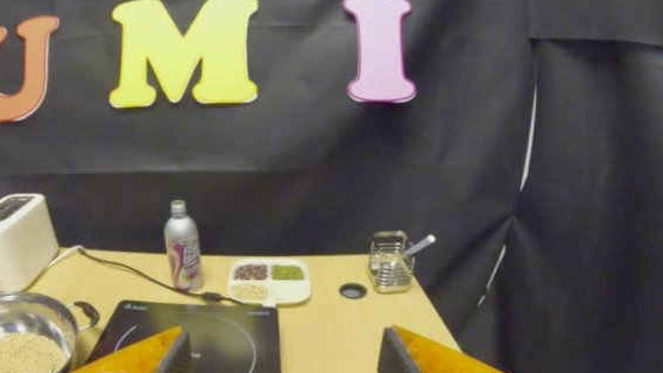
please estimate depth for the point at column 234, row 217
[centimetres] Approximately 88.3 centimetres
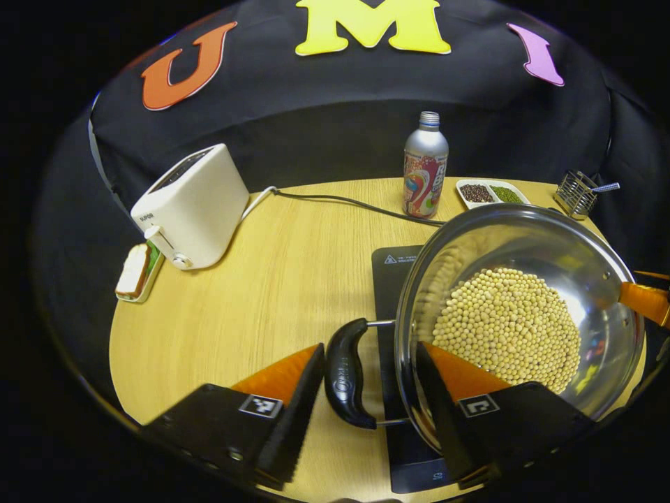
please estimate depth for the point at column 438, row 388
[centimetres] Approximately 8.0 centimetres
